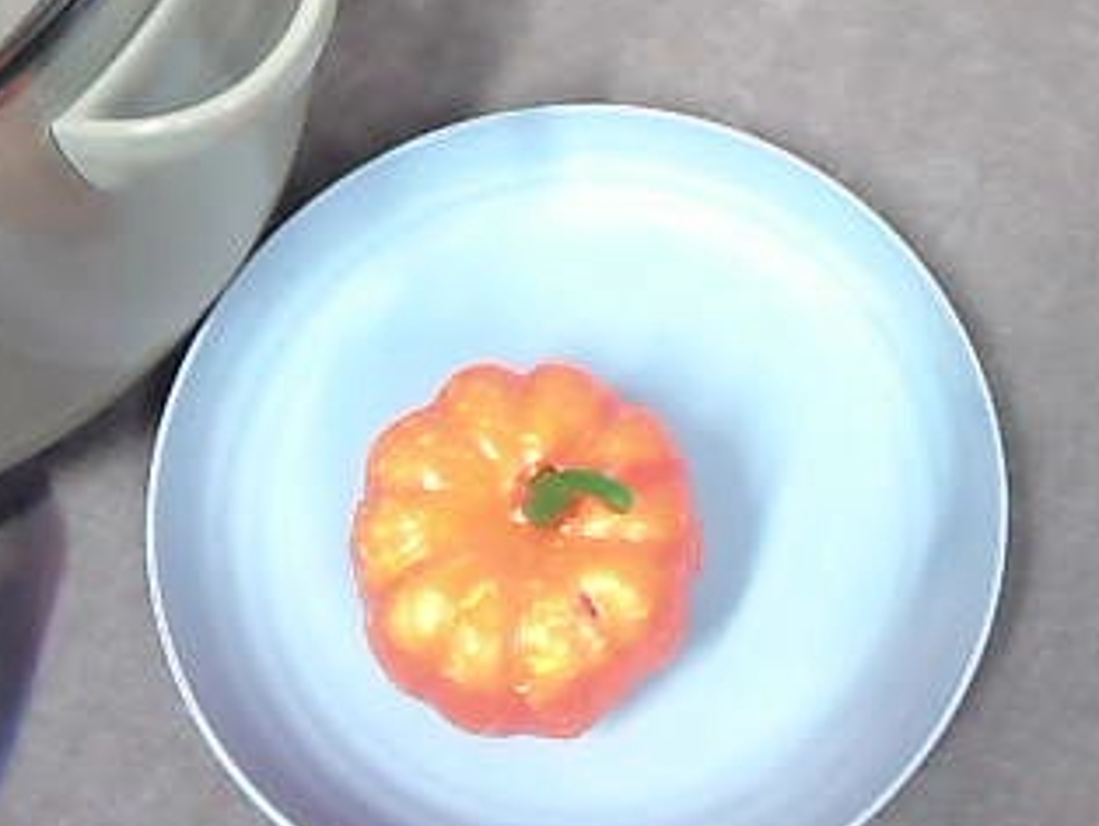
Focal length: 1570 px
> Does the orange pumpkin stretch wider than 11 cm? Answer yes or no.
No
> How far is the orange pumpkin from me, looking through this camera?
The camera is 33 cm from the orange pumpkin.
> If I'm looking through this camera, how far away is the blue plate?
Its depth is about 42 cm.
